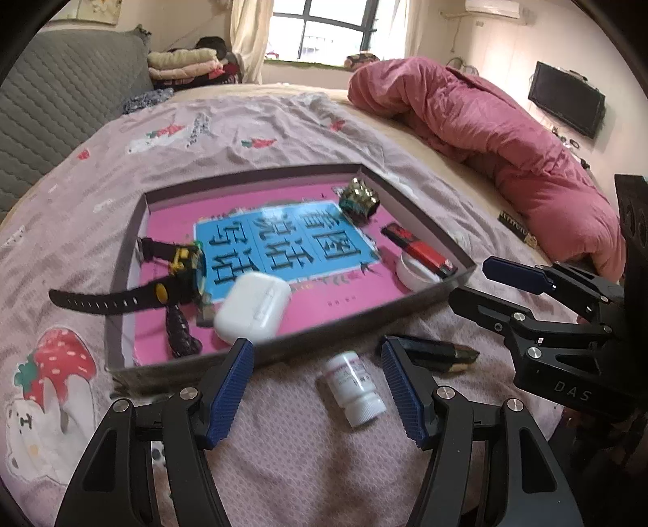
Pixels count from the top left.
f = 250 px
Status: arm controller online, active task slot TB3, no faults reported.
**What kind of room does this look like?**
It looks like a bedroom with a window and an air conditioner on the wall.

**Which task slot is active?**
TB3

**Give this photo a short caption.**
Small everyday items gathered on a bed

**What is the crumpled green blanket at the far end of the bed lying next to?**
The crumpled blanket there is pink, not green, and it lies near the wall with the screen.

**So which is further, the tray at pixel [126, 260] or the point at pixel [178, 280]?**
the tray

